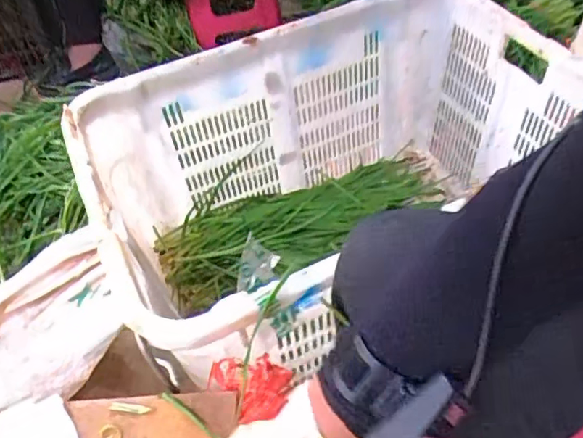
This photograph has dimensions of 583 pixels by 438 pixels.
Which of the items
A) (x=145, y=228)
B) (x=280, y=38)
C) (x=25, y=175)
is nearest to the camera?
(x=280, y=38)

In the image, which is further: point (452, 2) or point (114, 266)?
point (452, 2)

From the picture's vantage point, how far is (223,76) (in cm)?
93.2

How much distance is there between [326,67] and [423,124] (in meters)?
0.260

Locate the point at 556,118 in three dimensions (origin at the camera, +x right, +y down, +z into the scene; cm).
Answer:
(41.1, -15.6, 87.3)

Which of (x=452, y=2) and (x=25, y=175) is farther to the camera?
(x=25, y=175)

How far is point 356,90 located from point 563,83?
363mm

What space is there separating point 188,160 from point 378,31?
1.326 feet

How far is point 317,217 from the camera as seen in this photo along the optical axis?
1045 mm

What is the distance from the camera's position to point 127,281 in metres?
0.609

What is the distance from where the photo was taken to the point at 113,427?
0.573 metres

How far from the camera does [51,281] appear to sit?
31.71 inches

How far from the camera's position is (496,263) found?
322 millimetres

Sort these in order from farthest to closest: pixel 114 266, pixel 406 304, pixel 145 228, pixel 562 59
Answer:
pixel 145 228, pixel 562 59, pixel 114 266, pixel 406 304

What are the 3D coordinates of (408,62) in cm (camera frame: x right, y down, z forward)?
(21.8, -29.1, 104.8)

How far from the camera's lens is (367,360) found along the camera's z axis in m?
0.369

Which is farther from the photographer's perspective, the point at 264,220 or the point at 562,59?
the point at 264,220

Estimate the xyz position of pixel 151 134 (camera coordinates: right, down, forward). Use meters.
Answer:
(-0.232, -0.139, 0.934)

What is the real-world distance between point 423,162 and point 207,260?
1.630 ft

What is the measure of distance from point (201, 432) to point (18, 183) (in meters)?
0.835

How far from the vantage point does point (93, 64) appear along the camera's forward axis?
5.063ft

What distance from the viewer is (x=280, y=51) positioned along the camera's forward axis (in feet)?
3.114

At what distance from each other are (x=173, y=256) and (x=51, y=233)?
285 millimetres
